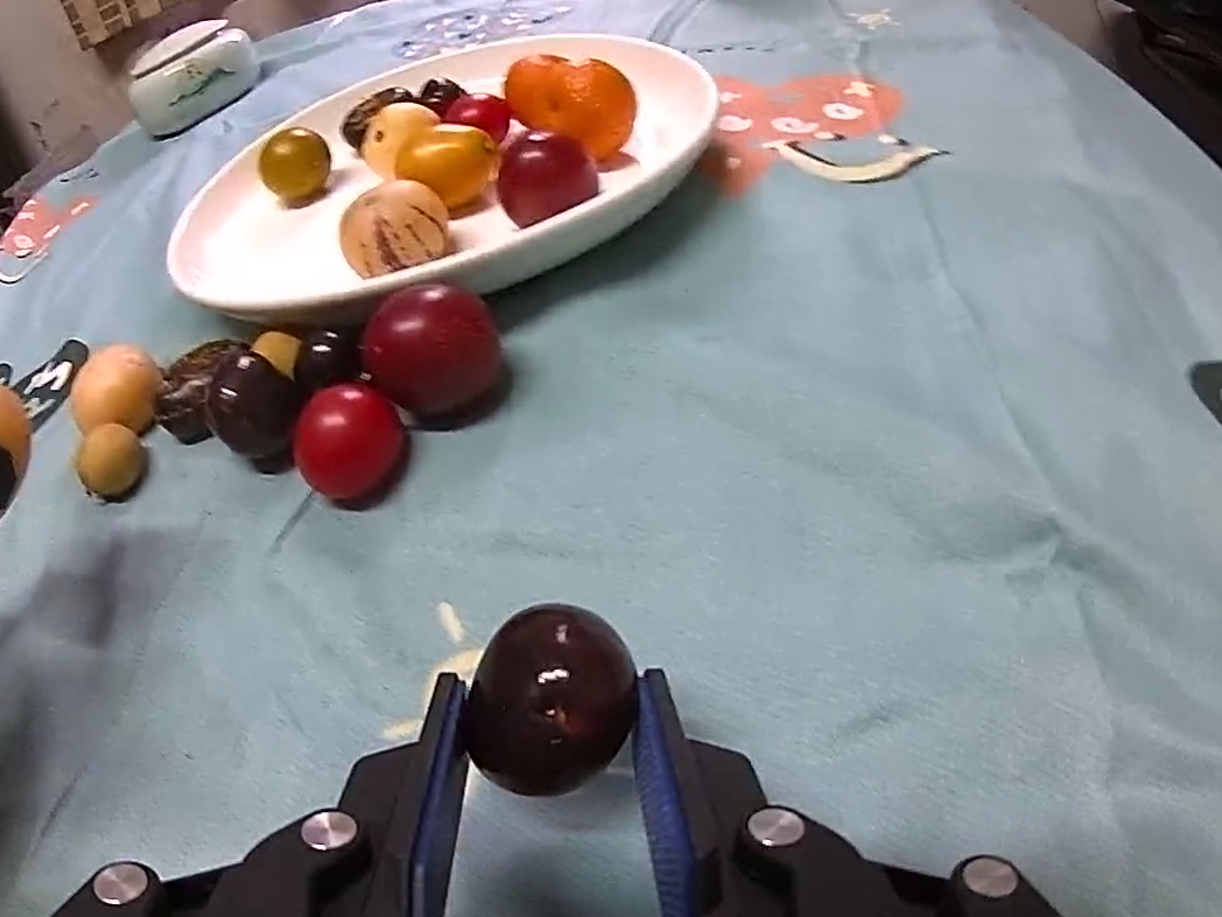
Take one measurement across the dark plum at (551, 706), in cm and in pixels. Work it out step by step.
Physical size ≈ 3.3 cm
Edge pixels: (535, 797), (571, 604)
Apparent size = sqrt((571 - 535)^2 + (797 - 604)^2) = 196 px
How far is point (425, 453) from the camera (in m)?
0.206
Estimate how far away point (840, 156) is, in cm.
26.0
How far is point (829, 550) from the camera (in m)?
0.156
